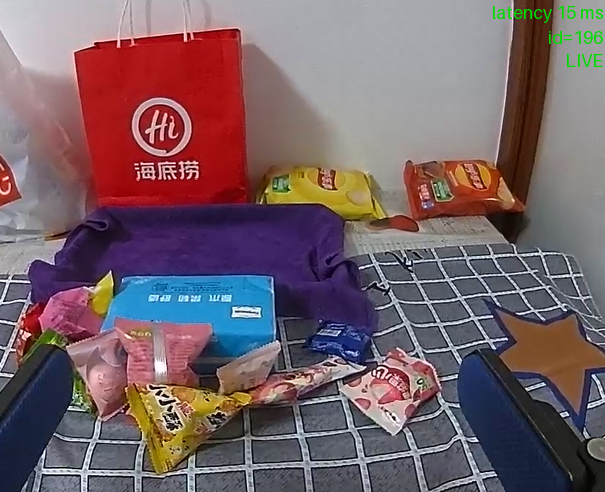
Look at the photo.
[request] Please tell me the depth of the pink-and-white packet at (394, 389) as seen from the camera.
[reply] 370 mm
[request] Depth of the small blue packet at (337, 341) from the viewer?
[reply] 426 mm
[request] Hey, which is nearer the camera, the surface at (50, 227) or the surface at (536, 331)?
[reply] The surface at (536, 331)
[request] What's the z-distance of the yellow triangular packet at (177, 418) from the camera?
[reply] 305 mm
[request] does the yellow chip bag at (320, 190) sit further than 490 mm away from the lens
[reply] Yes
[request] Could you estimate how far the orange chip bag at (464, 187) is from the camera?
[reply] 709 mm
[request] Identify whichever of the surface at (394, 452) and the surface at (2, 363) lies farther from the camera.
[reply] The surface at (2, 363)
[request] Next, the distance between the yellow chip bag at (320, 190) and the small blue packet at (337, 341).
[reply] 310 mm
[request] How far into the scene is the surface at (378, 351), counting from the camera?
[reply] 437 mm
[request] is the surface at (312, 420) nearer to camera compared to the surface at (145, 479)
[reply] No
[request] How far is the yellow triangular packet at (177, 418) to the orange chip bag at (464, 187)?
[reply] 581 mm
